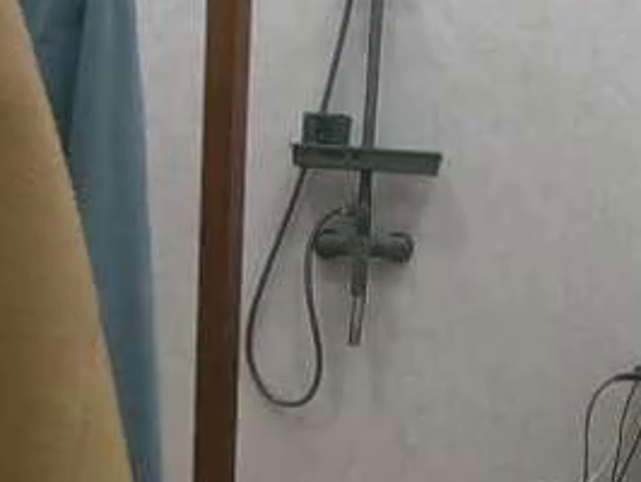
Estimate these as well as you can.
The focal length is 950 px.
distance camera point x=415, y=271
[A] 3.36m [B] 1.84m
[B]
Find the depth of point x=304, y=71.
[A] 1.84m [B] 0.86m
[A]
what depth is point x=418, y=92 at
[A] 2.91m [B] 4.65m [C] 7.42m [D] 1.82m
[D]
Please compute the straight-line distance between point x=415, y=271 and point x=177, y=401.
[A] 0.30m [B] 0.17m [C] 0.53m
[C]
Is point x=177, y=401 more than 3m from where the picture was taken?
[A] Yes [B] No
[B]
What's the straight distance from point x=418, y=92 over to point x=287, y=437?
[A] 0.72m [B] 0.50m
[A]
